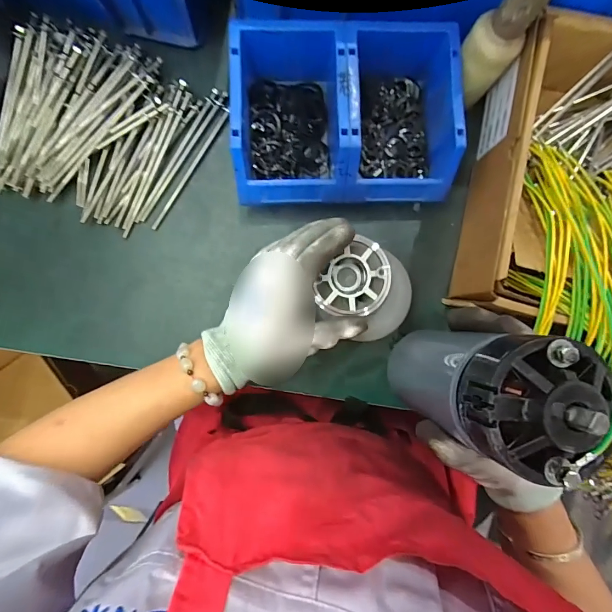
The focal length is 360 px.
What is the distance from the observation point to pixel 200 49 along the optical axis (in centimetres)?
39.8

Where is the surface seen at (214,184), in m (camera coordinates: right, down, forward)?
(-0.100, -0.132, 0.398)

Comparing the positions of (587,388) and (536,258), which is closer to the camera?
(587,388)

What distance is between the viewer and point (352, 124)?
1.079 ft

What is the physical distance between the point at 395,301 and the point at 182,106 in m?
0.299

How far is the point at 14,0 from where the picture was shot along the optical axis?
37.6 cm

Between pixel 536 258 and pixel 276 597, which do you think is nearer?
pixel 276 597

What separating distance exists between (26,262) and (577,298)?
0.526m

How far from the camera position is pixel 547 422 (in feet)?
0.552

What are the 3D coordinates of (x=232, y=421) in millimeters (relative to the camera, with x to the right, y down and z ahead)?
(-84, 133, 418)

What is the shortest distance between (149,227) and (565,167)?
1.394 feet

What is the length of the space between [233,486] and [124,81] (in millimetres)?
413

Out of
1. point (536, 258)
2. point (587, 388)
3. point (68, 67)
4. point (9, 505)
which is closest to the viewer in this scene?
point (587, 388)

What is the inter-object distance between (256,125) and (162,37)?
0.145 metres

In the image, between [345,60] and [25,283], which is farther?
[25,283]

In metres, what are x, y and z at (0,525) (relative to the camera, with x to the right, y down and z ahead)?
(-0.178, 0.128, 0.213)

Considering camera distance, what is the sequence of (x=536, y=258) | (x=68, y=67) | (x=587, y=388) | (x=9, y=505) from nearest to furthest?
(x=587, y=388) < (x=9, y=505) < (x=536, y=258) < (x=68, y=67)

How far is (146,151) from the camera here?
0.385 meters

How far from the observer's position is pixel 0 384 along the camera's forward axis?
2.010 ft

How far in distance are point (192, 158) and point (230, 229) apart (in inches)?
3.37

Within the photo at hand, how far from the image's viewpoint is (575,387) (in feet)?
0.561

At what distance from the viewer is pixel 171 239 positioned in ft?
1.286

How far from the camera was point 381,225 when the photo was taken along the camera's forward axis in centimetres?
39.5
